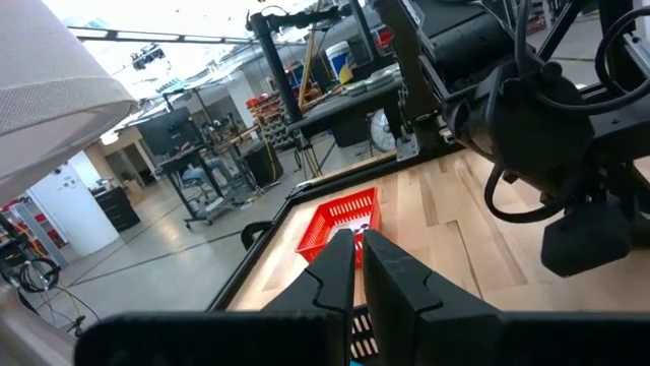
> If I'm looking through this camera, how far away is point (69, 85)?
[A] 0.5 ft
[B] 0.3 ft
A
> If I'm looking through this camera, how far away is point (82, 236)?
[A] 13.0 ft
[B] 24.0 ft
A
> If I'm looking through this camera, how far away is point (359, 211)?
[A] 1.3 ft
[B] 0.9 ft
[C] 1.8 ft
C
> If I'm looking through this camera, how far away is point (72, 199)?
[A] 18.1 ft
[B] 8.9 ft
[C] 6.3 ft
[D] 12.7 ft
D
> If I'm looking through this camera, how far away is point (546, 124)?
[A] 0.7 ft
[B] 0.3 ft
A
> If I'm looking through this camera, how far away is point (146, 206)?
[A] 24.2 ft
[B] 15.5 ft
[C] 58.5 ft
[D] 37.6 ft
B
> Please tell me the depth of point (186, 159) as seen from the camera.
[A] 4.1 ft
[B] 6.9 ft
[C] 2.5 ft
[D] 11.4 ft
D
